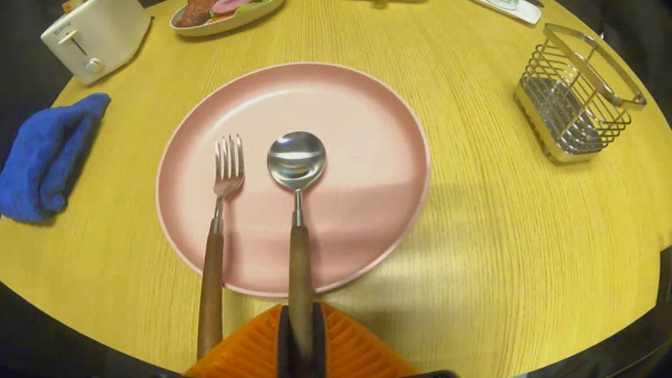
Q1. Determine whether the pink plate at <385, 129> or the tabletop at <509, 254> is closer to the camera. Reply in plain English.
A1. Between the pink plate at <385, 129> and the tabletop at <509, 254>, the one that comes first in depth is the tabletop.

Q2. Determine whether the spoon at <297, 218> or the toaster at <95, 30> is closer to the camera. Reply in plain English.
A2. Between the spoon at <297, 218> and the toaster at <95, 30>, the one that comes first in depth is the spoon.

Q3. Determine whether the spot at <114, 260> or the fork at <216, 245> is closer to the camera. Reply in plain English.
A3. Between the spot at <114, 260> and the fork at <216, 245>, the one that comes first in depth is the fork at <216, 245>.

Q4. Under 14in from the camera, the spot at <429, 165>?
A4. Yep

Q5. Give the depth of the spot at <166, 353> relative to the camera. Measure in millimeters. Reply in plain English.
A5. The spot at <166, 353> lies at roughly 150mm from the camera.

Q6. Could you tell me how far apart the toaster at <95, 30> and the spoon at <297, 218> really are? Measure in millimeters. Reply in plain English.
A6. The distance separating the toaster at <95, 30> and the spoon at <297, 218> is roughly 428mm.

